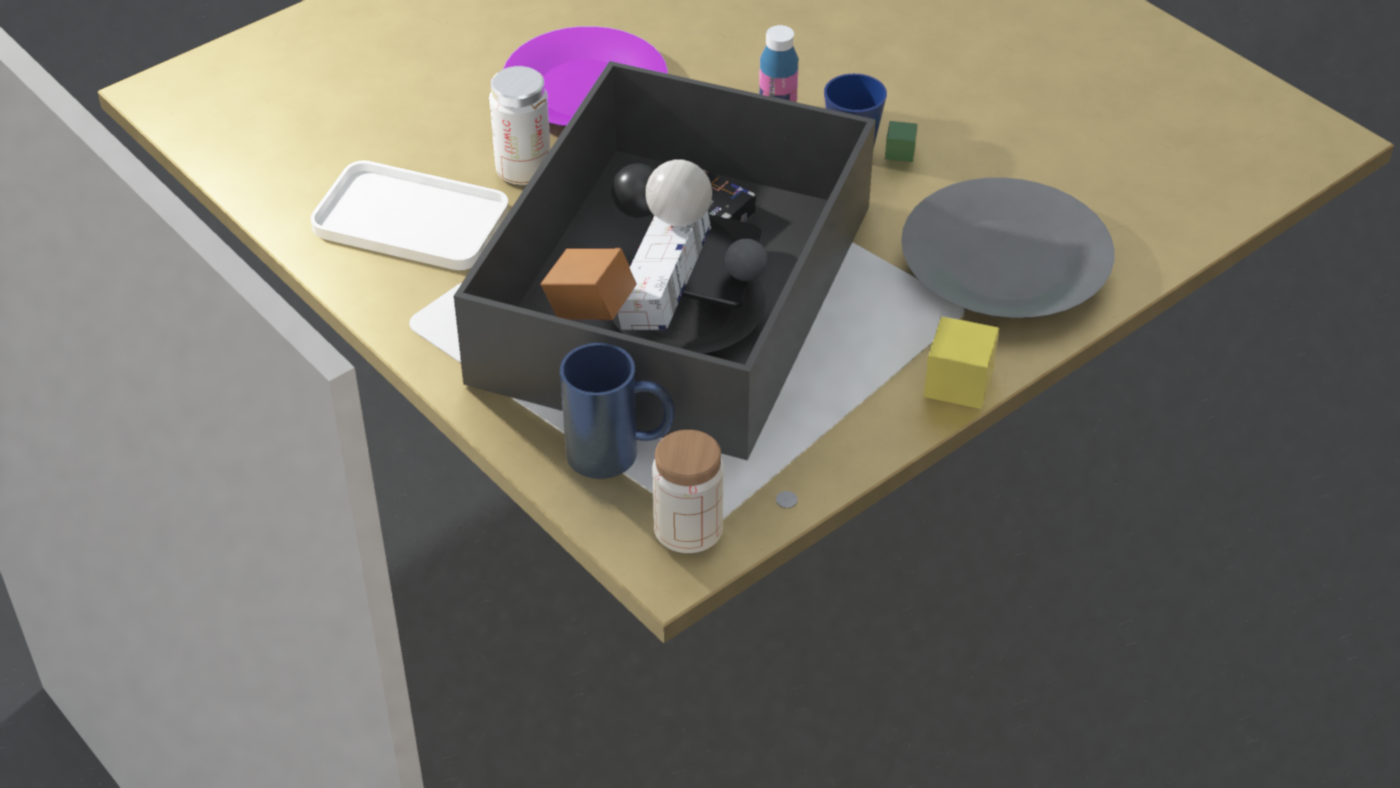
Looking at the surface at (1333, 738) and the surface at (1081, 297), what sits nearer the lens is the surface at (1081, 297).
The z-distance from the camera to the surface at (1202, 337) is 3.45 metres.
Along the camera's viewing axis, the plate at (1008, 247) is 2.23 metres out.
